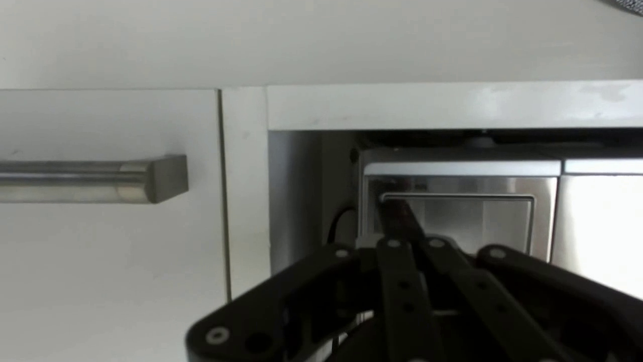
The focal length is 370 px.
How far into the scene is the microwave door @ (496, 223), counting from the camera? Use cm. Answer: I'd say 16.2 centimeters.
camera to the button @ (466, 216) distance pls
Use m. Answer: Depth: 0.162 meters.
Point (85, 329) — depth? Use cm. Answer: Depth: 17.4 centimeters.
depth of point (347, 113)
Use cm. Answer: I'd say 14.8 centimeters.
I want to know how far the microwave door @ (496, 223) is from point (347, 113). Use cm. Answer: Roughly 8.1 centimeters in a straight line.
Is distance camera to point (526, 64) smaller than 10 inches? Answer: no
